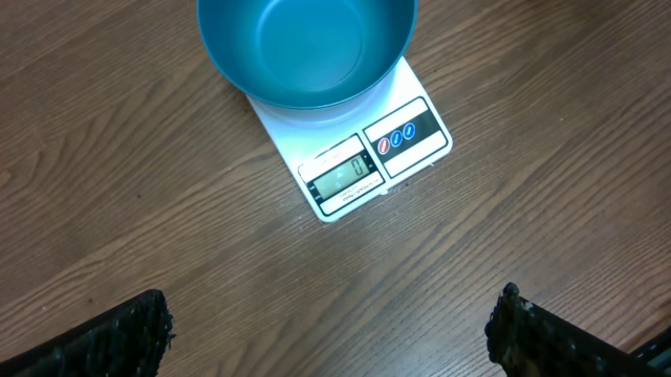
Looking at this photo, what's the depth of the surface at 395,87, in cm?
33.1 cm
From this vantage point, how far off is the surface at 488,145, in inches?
13.7 in
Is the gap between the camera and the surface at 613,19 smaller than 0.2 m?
no
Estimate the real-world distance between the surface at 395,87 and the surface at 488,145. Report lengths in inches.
4.5 in
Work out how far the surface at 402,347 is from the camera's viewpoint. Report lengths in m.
0.334 m
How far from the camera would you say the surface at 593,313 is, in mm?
335 mm
